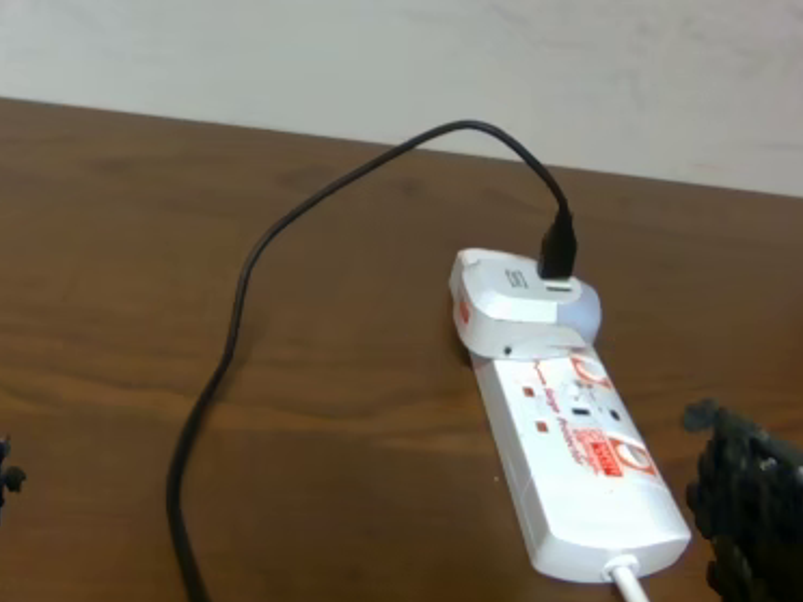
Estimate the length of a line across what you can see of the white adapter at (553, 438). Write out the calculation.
Real span: about 6.0 cm
Opposite edges: (502, 459), (625, 410)
Span in the image = sqrt((625 - 502)^2 + (459 - 410)^2) = 132 px
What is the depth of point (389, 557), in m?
0.27
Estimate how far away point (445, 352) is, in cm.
37.4
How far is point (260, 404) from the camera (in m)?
0.33
